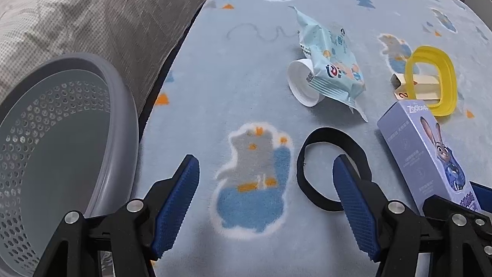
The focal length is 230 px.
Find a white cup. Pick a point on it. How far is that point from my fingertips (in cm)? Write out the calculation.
Where the fingertips would meet: pixel (265, 166), depth ≈ 13.1 cm
White cup: pixel (299, 69), depth ≈ 19.4 cm
Ahead = object depth − fingertip depth = 19.4 − 13.1 = 6.3 cm
Right of the fingertips ≈ 2.8 cm
Down from the fingertips ≈ -6.5 cm
Distance = √(ahead² + right² + down²) = √(6.3² + 2.8² + (-6.5)²) = 9.5 cm
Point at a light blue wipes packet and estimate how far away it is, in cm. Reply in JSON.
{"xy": [337, 78], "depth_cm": 16.3}
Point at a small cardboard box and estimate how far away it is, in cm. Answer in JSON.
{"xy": [409, 128], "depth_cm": 14.6}
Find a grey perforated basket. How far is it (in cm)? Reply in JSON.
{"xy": [73, 164], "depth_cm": 28.5}
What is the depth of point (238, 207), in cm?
14.7
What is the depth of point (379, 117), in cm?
19.8
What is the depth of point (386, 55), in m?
0.26
